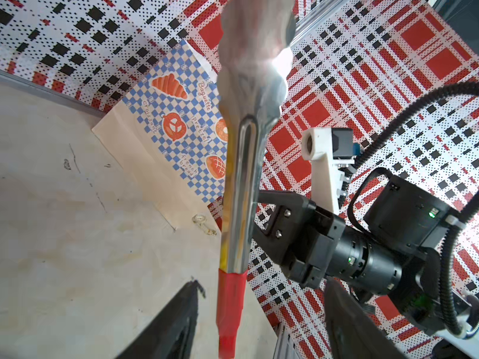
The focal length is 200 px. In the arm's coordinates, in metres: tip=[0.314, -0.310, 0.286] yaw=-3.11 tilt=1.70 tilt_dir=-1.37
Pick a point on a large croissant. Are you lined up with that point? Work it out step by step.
Large croissant: pixel (166, 84)
Spot straight below the gripper: below the image
Error right in the image ≈ -0.226 m
Error up in the image ≈ 0.359 m
Image right, in the arm's axes = (cos(yaw), sin(yaw)) = (cos(-3.11), sin(-3.11)) = (-1.000, -0.032)
Image up, in the arm's axes = (-sin(yaw), cos(yaw)) = (0.032, -1.000)
Move = error right · image right + error up · image up = -0.226 · (-1.000, -0.032) + 0.359 · (0.032, -1.000) = (0.237, -0.352) m
Target = tip + move = (0.314, -0.310) + (0.237, -0.352) = (0.551, -0.662) m
Distance to move = √(0.237² + (-0.352)²) = 0.424 m
Lined up (within 0.02 m)? 0.424 ≥ 0.02, so no
